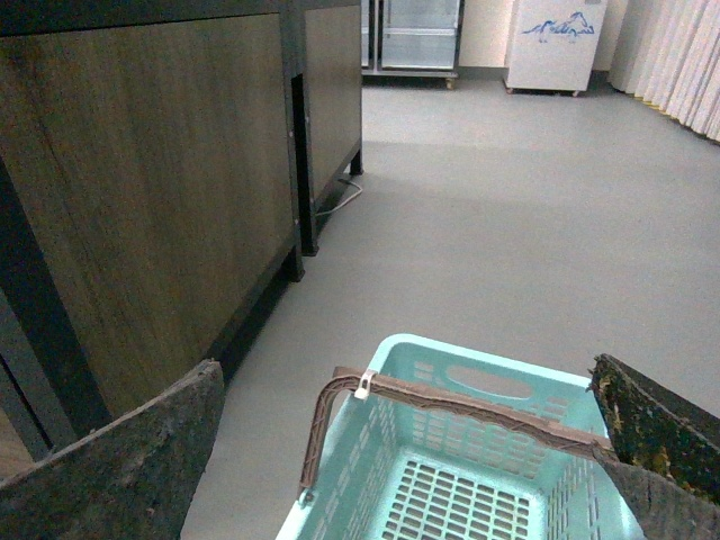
how much farther is the spot at (188, 323) compared to the spot at (106, 267)
Options: 33.4 cm | 8.2 cm | 16.6 cm | 4.1 cm
Answer: 16.6 cm
Looking at this photo, what's the depth of the spot at (91, 415)?
Options: 60.8 cm | 121.8 cm | 86.1 cm | 43.0 cm
Answer: 43.0 cm
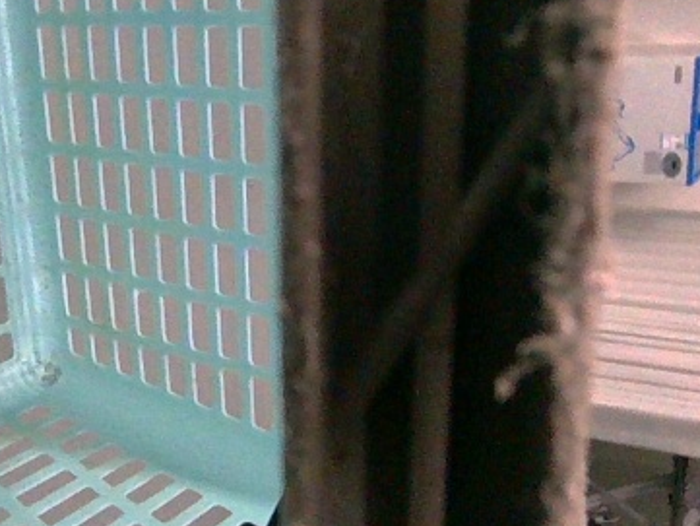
how much farther is the spot at (24, 257) compared to the spot at (121, 76)
Options: 10.0 cm | 2.5 cm | 5.0 cm | 20.1 cm
Answer: 5.0 cm
Looking at this photo, what's the depth of the spot at (109, 453)?
Options: 33.2 cm | 8.5 cm | 16.8 cm | 65.5 cm
Answer: 33.2 cm
